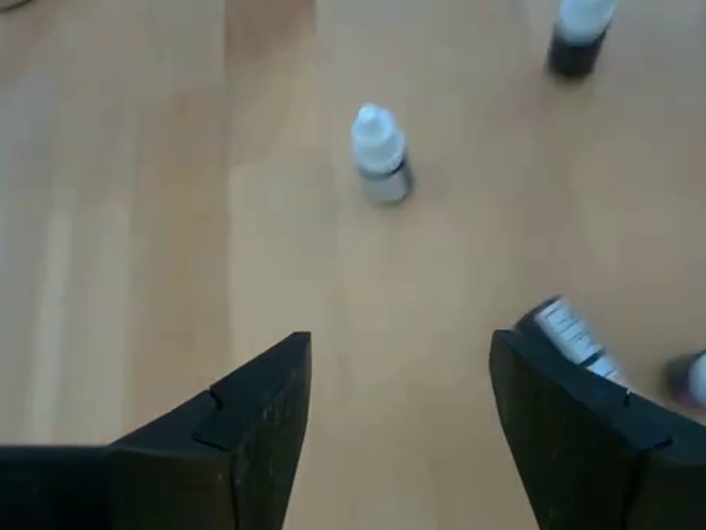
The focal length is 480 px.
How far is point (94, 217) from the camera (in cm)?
23.0
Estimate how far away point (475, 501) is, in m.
0.158
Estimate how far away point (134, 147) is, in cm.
23.9
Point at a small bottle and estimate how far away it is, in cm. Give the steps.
Location: (380, 149)
Edge pixels: (353, 157), (404, 150)
Apparent span = √((404 - 353)² + (157 - 150)²) = 51 px
Actual span ≈ 1.8 cm
Depth = focal length · actual span / apparent span = 480 · 1.8 / 51 = 16.9 cm
